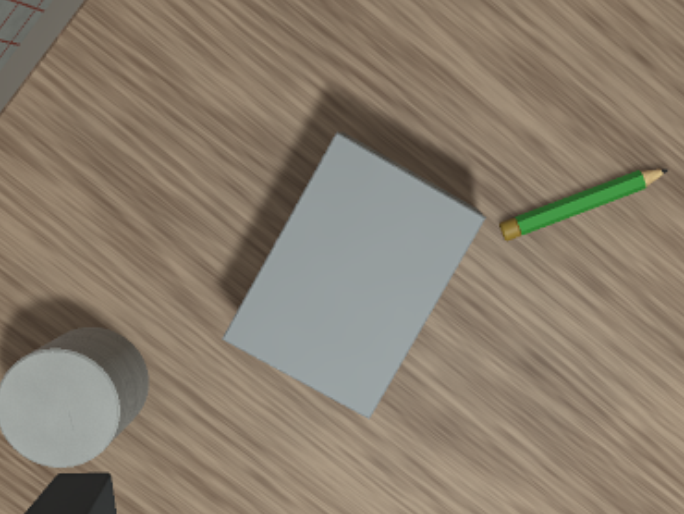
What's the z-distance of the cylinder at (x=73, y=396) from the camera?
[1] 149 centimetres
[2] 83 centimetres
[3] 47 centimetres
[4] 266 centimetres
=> [3] 47 centimetres
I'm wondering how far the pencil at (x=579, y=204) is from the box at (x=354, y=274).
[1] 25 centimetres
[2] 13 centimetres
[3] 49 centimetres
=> [2] 13 centimetres
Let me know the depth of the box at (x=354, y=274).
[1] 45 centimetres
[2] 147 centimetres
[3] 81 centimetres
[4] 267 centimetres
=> [1] 45 centimetres
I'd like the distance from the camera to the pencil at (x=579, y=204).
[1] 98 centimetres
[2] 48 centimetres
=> [2] 48 centimetres
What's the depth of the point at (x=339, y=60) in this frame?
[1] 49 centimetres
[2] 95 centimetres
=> [1] 49 centimetres
